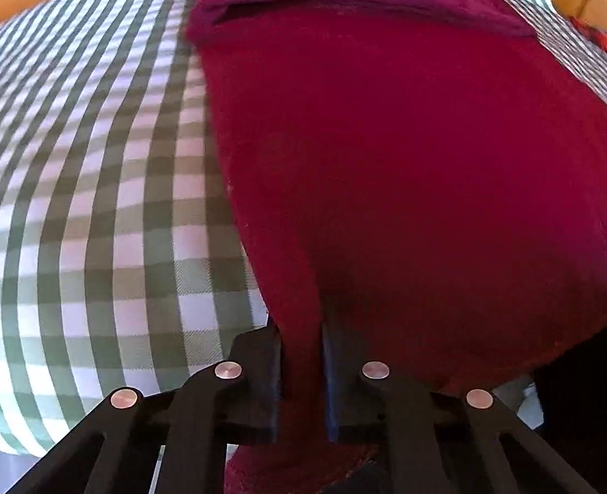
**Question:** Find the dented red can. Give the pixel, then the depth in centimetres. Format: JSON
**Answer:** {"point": null, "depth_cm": null}

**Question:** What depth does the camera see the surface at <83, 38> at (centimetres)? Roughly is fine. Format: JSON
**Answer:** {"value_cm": 26}

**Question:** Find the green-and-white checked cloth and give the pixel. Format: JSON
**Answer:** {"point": [45, 197]}

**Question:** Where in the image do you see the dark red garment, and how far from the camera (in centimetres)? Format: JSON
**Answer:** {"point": [400, 164], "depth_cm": 18}

